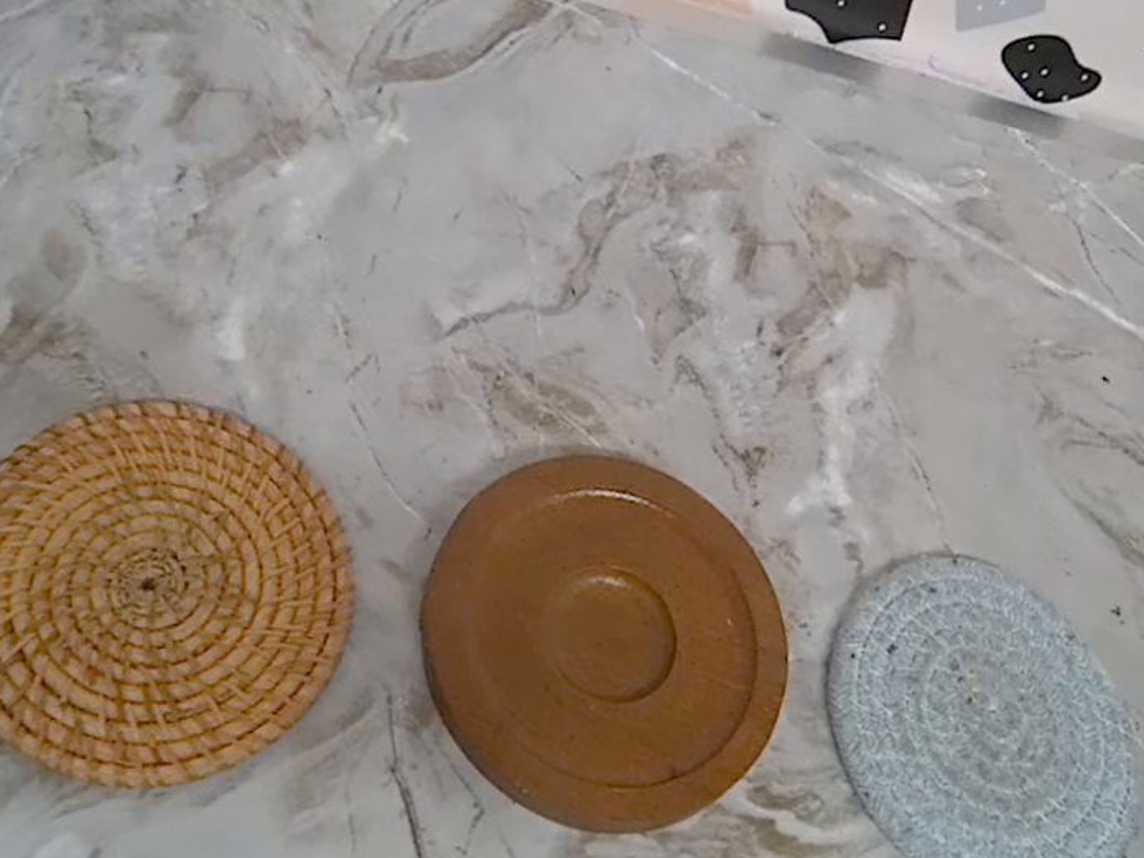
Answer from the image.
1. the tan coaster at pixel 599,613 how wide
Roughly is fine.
11 cm
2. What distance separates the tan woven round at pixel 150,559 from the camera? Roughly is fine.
31 cm
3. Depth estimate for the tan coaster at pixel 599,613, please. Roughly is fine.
33 cm
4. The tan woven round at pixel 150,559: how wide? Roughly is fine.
10 cm
